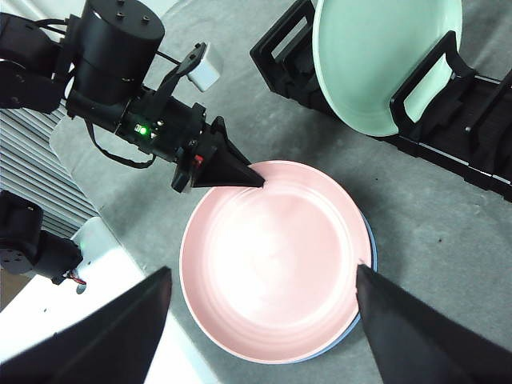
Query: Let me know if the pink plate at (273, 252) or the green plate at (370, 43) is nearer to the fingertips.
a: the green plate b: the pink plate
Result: b
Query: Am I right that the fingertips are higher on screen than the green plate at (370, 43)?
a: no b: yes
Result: a
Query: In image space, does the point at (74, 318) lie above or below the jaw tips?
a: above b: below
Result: b
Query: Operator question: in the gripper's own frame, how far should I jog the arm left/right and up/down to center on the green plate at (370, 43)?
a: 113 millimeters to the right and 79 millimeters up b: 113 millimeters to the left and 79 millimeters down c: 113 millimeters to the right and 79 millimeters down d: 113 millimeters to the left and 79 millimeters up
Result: a
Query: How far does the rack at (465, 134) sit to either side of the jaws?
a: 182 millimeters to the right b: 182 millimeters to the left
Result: a
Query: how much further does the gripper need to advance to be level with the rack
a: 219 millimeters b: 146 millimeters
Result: a
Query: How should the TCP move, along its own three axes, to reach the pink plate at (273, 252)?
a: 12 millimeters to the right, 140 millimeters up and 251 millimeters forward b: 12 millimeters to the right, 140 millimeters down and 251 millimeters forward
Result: b
